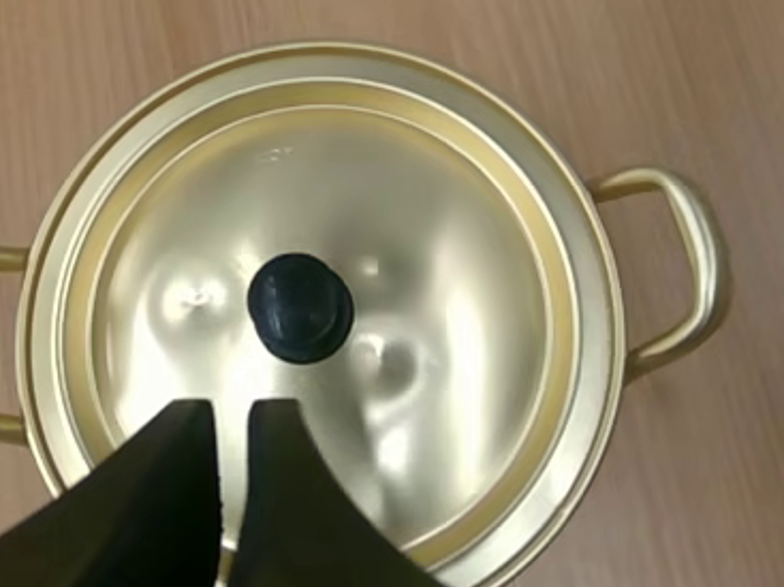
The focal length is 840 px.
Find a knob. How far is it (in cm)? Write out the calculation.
Position in the image: (300, 308)
Edge pixels: (259, 270), (339, 350)
Size in the image = √((339 − 259)² + (350 − 270)²) = 113 px
Real size ≈ 3.0 cm
Depth = focal length × real size ÷ size in the image = 840 × 3.0 ÷ 113 = 22.3 cm
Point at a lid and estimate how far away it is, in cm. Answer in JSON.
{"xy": [449, 272], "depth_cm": 24.2}
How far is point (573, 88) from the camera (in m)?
0.32
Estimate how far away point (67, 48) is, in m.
0.35
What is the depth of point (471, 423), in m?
0.23
